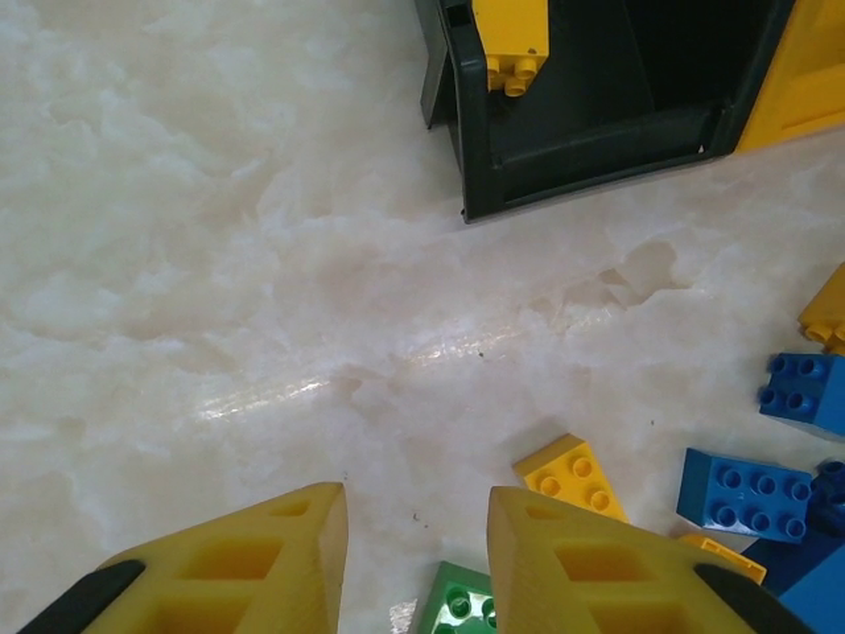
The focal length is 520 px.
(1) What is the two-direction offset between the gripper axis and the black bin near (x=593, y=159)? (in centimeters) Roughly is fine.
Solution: Aligning the claw with the black bin near (x=593, y=159) in the end effector's frame takes 7 centimeters to the right and 4 centimeters up.
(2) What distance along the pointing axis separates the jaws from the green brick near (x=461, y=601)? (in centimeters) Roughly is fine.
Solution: The forward offset of the green brick near (x=461, y=601) from the gripper's fingertips along the tool axis is 8 centimeters.
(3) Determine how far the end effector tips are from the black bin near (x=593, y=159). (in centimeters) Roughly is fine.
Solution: Measured from the fingertips, the black bin near (x=593, y=159) is 17 centimeters away.
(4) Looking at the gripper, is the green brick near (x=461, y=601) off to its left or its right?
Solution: The side of the gripper that the green brick near (x=461, y=601) is on is the right.
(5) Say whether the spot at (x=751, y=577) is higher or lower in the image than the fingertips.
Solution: In the image, the spot at (x=751, y=577) appears lower than the fingertips.
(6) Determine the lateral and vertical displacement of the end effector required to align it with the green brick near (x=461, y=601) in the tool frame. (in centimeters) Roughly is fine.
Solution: To line the gripper up with the green brick near (x=461, y=601) in its own frame, it should move 2 centimeters to the right and 13 centimeters down.
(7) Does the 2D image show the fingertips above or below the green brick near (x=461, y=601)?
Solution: In the 2D image, the fingertips are above the green brick near (x=461, y=601).
